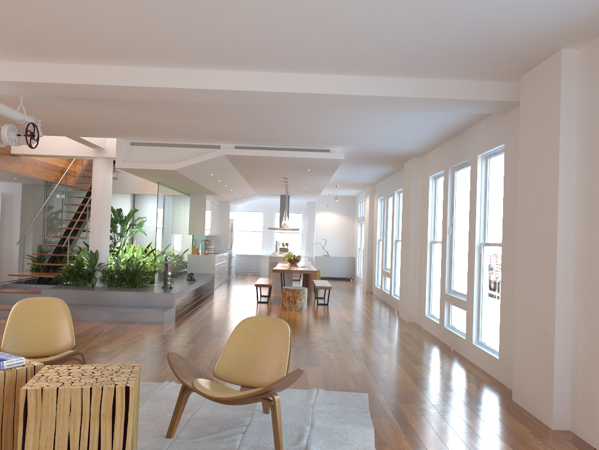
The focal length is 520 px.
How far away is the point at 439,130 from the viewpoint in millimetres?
6389

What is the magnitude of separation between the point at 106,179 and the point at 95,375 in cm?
657

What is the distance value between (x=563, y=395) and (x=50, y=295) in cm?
732

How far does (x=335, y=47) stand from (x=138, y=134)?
4.26m

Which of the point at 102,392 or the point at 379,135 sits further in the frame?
the point at 379,135

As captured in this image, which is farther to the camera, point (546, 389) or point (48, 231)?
point (48, 231)

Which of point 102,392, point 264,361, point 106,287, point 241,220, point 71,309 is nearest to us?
point 102,392

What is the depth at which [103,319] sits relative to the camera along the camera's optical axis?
7596 mm

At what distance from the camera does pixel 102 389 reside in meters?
2.72

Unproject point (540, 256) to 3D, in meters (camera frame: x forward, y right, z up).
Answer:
(4.06, 1.89, -0.24)

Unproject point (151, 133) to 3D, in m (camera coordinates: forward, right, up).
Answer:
(7.25, -2.06, 1.28)

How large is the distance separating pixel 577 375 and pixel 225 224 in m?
12.1

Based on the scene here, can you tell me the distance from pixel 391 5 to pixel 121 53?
229 centimetres

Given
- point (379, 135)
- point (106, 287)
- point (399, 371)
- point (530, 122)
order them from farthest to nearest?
point (106, 287)
point (379, 135)
point (399, 371)
point (530, 122)

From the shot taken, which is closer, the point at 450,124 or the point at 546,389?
the point at 546,389

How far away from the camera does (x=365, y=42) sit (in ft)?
12.7

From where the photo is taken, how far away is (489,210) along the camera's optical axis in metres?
5.77

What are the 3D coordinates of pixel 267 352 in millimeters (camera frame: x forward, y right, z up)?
(3696, -227, -906)

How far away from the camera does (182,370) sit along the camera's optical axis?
3.40 m

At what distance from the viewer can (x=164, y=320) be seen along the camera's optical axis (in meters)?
7.63

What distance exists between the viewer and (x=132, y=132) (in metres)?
7.26

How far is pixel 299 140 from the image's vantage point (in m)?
7.43

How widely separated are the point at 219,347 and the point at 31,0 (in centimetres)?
410
